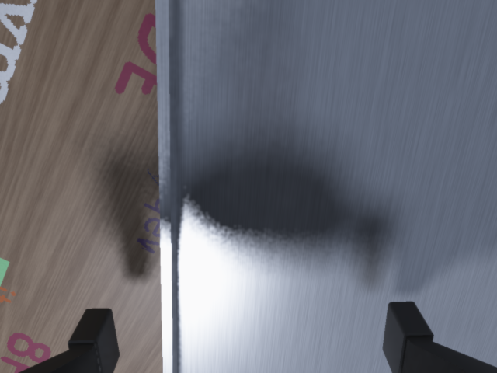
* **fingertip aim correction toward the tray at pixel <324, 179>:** right 2.8 cm, up 5.2 cm
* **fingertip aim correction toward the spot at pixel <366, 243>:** right 4.6 cm, up 2.5 cm
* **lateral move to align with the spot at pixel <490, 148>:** right 8.5 cm
